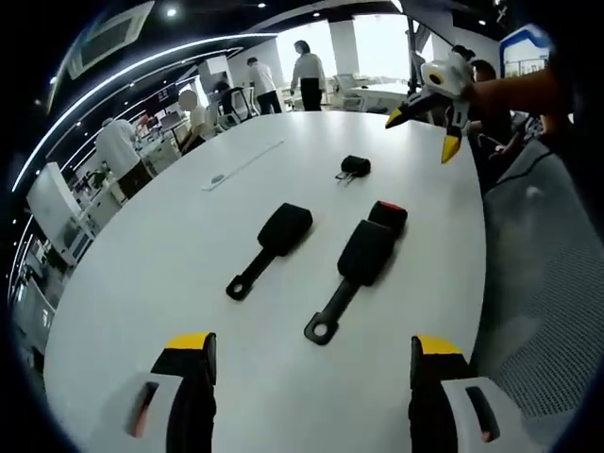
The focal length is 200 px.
how far behind pixel [211, 308], depth-wise, is pixel [476, 191] (millimetres)?
=> 76 millimeters
Tell me if pixel [286, 191] is farther away than pixel [238, 316]. True or false?
=> true
Which sits in front relative to the camera, pixel [221, 272] or pixel [447, 334]?
=> pixel [447, 334]
I want to know how far pixel [461, 221] is from the camera. Report lengths in millimetres.
=> 267 millimeters
Estimate the true distance between pixel [221, 272] and pixel [476, 191]. Report lengths in millimetres.
=> 513 millimeters
What is the true 3D distance from pixel [286, 191] to pixel [447, 334] (millimetres)?
=> 356 millimeters
